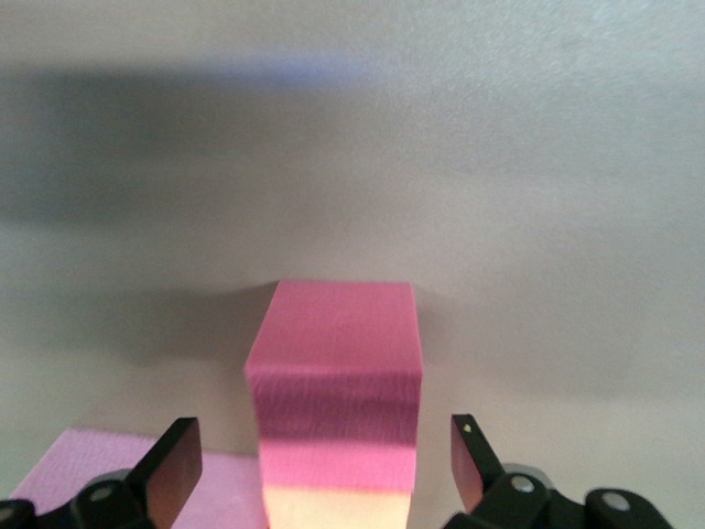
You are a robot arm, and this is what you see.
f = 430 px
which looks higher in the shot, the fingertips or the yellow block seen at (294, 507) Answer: The fingertips are higher in the shot.
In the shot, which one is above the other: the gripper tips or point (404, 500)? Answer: In the shot, the gripper tips are above point (404, 500).
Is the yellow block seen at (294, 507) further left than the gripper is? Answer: yes
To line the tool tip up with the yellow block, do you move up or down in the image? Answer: Down, in its own frame.
